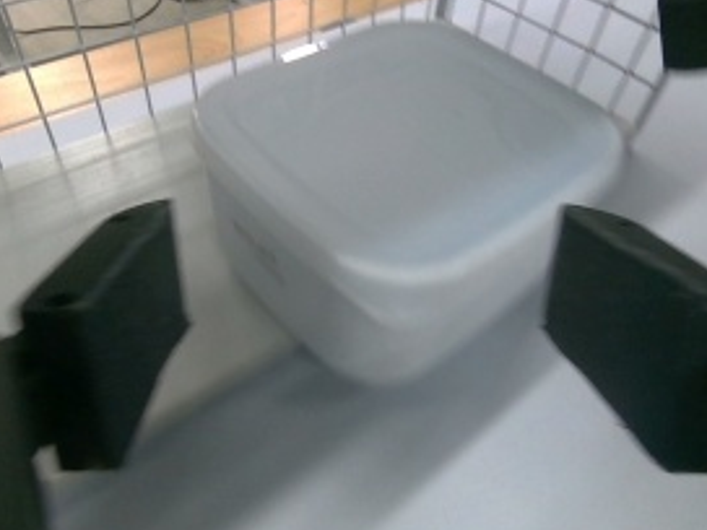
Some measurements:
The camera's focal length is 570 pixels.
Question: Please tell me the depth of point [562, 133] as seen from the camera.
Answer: 0.193 metres.

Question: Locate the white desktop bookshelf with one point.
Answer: No white desktop bookshelf visible.

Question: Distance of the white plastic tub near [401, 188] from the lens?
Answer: 0.167 metres.

